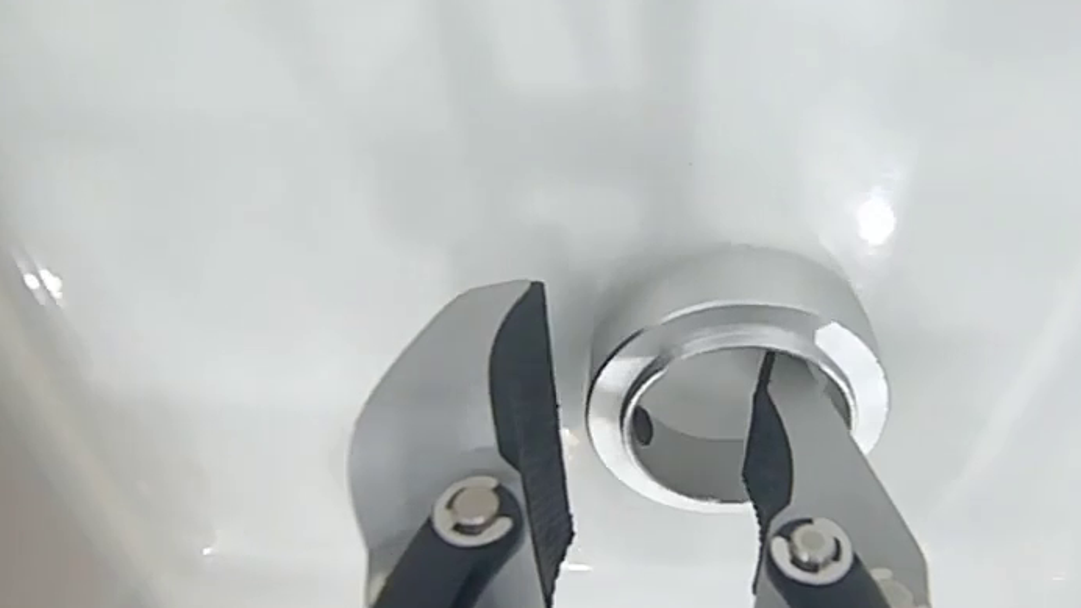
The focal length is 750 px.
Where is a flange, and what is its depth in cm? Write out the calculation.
Pixel: (678, 352)
Edge pixels: (591, 439), (864, 315)
Apparent span = sqrt((864 - 591)^2 + (439 - 315)^2) = 300 px
Real span ≈ 4.9 cm
Distance = focal length * real span / apparent span = 750 * 4.9 / 300 = 12.3 cm
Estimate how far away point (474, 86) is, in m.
0.100
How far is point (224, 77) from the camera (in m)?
0.098
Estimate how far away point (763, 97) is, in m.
0.101
